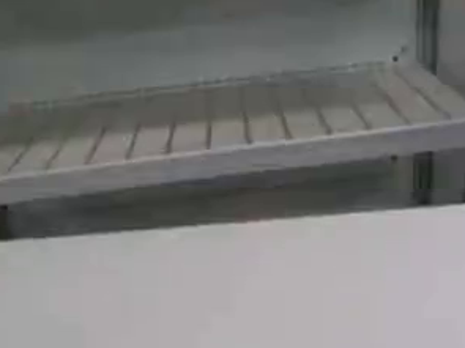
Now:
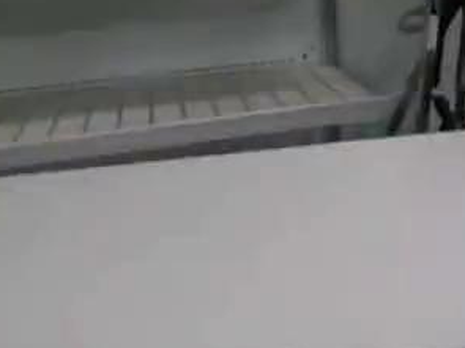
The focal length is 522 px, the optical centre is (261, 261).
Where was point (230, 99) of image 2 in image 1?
[305, 116]
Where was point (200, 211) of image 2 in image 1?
[248, 338]
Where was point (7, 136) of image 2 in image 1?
[39, 161]
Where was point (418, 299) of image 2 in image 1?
out of view
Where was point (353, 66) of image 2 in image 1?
[456, 71]
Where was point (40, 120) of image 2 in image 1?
[80, 140]
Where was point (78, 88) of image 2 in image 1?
[131, 99]
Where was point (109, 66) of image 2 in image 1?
[167, 73]
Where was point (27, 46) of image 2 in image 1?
[77, 51]
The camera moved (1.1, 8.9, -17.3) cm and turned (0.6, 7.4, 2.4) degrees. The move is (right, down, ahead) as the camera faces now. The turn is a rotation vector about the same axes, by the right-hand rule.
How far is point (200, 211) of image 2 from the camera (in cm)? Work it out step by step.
In image 1: (248, 338)
Lens distortion: small
With the camera's turn undone = (248, 338) rotated by (-0.6, -7.4, -2.4) degrees = (183, 346)
Disparity in y = 346 − 211 = 135 px
Pixels from centre = 346 − 261 = 85 px
Depth = (focal length × move down − pixels from centre × move ahead) / disparity = (522 × 8.9 − 85 × (-17.3)) / 135 = (4645.8 − (-1470.5)) / 135 = 6116.3 / 135 = 45.3 cm
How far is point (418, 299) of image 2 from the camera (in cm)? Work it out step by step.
In image 1: out of view, so can't triangulate
Depth by eye ≈ 32.7 cm
